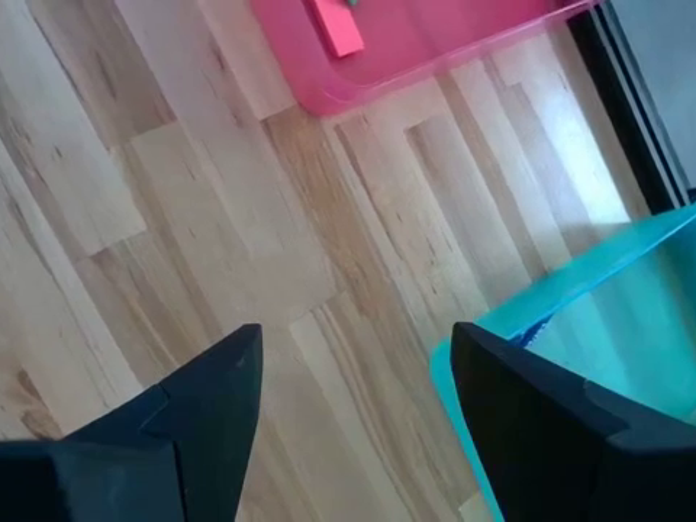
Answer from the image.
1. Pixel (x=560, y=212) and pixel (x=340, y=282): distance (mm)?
193
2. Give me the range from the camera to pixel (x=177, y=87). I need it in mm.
272
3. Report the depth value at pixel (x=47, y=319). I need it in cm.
23.7
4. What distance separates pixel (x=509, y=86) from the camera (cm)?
36.7
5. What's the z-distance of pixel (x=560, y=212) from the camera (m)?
0.377
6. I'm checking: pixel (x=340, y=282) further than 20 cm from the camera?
Yes
